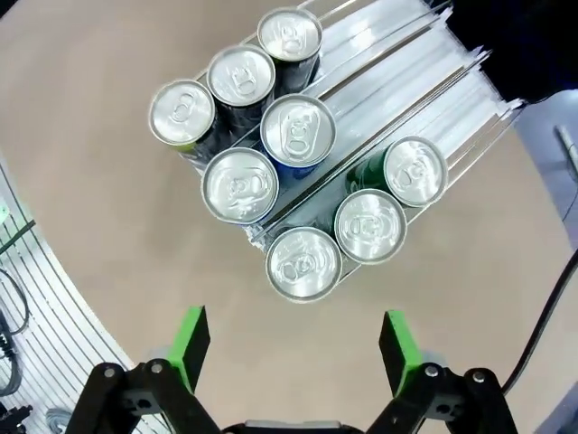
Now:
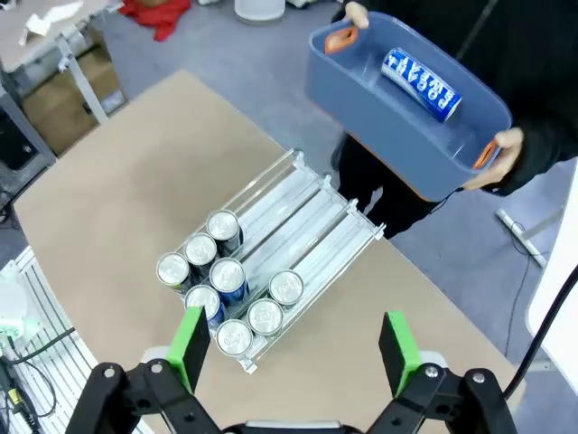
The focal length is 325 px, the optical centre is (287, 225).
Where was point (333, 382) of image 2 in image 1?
[419, 323]
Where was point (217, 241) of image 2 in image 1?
[277, 63]
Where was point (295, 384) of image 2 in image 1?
[366, 322]
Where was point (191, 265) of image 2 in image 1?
[219, 106]
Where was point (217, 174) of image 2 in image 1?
out of view
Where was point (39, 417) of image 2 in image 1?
[12, 334]
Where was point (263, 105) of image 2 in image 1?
out of view
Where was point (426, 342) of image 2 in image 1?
[534, 279]
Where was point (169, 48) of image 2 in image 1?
out of view
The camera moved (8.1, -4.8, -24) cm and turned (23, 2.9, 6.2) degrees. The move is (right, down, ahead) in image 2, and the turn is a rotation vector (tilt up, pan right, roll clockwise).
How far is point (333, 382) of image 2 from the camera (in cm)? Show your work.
Same point in image 1: (419, 323)
Lens distortion: too large to triangulate
Depth ≈ 54.2 cm
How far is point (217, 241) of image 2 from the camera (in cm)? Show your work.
Same point in image 1: (277, 63)
Lens distortion: too large to triangulate
Depth ≈ 50.8 cm
